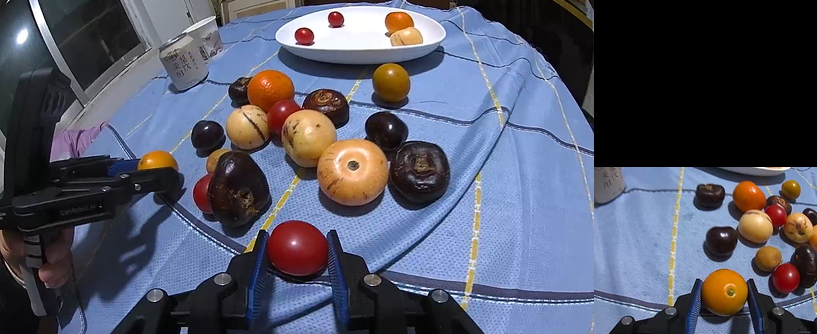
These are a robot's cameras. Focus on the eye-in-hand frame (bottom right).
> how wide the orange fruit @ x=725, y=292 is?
3.4 cm.
